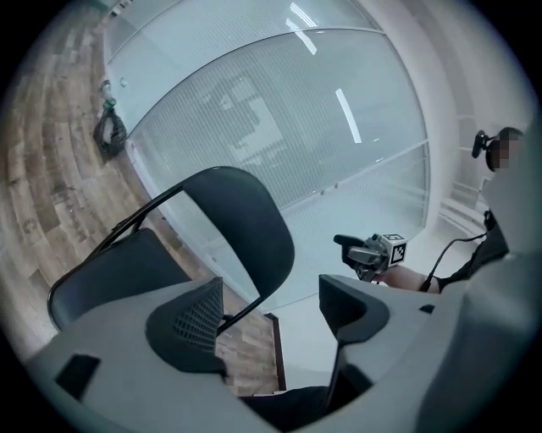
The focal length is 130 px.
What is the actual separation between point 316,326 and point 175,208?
1949 mm

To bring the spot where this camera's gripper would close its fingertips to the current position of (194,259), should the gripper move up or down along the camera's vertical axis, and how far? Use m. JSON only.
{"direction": "down", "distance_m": 0.306}

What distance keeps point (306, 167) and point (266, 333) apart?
6.328 ft

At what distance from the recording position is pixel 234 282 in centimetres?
116.9

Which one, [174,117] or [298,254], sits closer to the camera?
[174,117]

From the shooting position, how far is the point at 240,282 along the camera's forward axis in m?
1.180

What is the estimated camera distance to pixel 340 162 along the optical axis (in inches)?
31.05

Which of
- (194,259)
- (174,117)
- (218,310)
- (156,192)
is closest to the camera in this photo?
(218,310)

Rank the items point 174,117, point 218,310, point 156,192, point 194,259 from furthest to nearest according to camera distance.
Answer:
point 194,259
point 156,192
point 174,117
point 218,310

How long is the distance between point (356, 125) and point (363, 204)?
0.607 metres

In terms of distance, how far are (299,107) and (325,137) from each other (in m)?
0.252

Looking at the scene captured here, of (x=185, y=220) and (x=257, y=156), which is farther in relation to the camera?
(x=185, y=220)

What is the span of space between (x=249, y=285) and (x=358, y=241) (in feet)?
3.874

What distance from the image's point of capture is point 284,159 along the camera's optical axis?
2.520ft

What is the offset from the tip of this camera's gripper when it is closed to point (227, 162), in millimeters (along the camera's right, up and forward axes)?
(-287, 397, 641)

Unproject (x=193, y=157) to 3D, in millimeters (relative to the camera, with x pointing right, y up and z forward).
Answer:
(-506, 385, 712)

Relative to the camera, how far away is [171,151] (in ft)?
2.210

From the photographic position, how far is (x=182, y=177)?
2.468ft

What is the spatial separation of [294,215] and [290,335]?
1.675 m

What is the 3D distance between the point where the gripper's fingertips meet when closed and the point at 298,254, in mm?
1027

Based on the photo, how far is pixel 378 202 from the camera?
922mm

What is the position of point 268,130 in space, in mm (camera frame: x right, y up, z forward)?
(-16, 527, 693)

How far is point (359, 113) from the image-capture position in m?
0.643

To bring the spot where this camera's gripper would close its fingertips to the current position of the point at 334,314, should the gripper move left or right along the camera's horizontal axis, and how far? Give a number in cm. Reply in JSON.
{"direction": "right", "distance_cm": 2.9}

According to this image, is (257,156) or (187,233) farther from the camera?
(187,233)

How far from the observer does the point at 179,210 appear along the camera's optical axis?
33.12 inches

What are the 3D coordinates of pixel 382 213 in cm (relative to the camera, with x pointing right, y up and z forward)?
(102.7, 3.1, 96.9)
